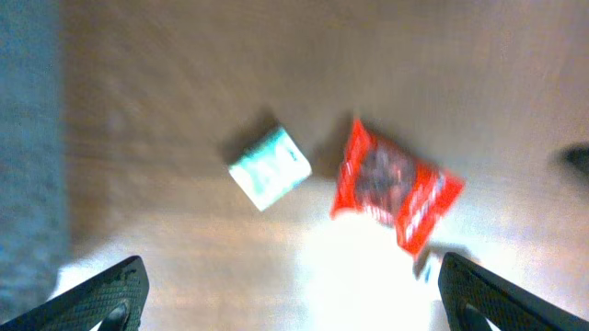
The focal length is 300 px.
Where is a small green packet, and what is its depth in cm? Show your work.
Location: (271, 169)
Endpoints: (243, 189), (297, 148)
Apparent size = √((297 - 243)² + (189 - 148)²) = 68 px
True size ≈ 7.3 cm
Depth = focal length × true size / apparent size = 300 × 7.3 / 68 = 32.2 cm
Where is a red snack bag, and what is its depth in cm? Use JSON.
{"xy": [393, 188], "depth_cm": 34.2}
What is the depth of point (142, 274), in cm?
9.2
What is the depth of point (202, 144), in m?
0.327
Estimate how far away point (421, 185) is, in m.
0.349
